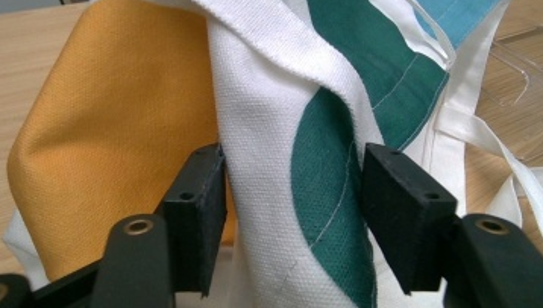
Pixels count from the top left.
Operator: 27 centimeters — is pixel (56, 167) closer than that to the camera? Answer yes or no.
Robot: yes
Operator: From the camera's point of view, is pixel (470, 229) or pixel (173, 6) farther away?
Robot: pixel (173, 6)
Operator: Work out whether pixel (466, 182) or pixel (295, 181) is the more distant one.
Robot: pixel (466, 182)
Operator: Measure the straight-line distance from pixel (470, 229) to pixel (56, 167). I need it in cm.
Robot: 12.0
